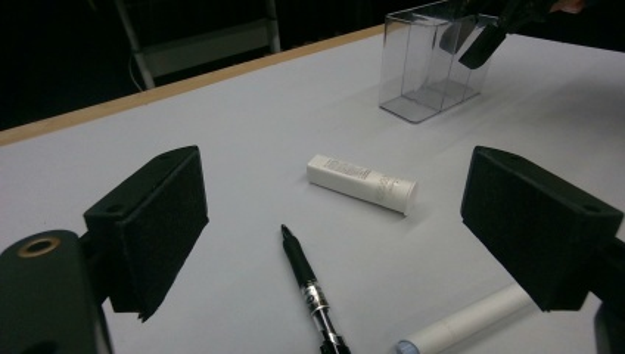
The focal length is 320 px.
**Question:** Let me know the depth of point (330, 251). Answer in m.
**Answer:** 0.222 metres

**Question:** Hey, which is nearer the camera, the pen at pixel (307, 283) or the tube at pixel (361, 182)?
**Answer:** the pen

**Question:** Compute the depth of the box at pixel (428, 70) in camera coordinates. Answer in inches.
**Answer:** 12.5 inches

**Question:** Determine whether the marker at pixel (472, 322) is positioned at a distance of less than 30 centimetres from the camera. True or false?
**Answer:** true

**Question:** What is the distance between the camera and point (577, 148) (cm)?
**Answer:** 30.1 centimetres

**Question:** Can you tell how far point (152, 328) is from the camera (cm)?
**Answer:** 18.4 centimetres

